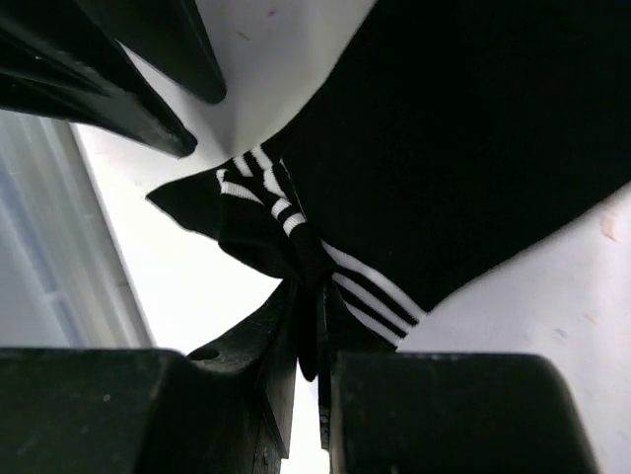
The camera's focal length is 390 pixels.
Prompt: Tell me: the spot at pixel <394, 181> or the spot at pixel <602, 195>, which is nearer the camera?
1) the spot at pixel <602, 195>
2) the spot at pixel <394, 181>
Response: 1)

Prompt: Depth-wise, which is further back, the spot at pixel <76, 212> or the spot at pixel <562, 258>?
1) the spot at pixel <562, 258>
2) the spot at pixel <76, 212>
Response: 2)

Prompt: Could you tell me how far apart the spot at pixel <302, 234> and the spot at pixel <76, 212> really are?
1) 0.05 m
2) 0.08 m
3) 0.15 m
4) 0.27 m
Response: 3)

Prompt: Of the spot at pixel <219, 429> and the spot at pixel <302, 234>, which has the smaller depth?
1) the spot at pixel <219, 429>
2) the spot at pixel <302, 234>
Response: 1)

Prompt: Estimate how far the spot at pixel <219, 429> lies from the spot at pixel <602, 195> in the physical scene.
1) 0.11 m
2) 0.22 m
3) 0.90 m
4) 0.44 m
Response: 1)

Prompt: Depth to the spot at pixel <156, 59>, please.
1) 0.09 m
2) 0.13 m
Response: 2)

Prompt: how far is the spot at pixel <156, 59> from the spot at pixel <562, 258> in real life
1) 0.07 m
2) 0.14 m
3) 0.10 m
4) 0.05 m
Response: 2)

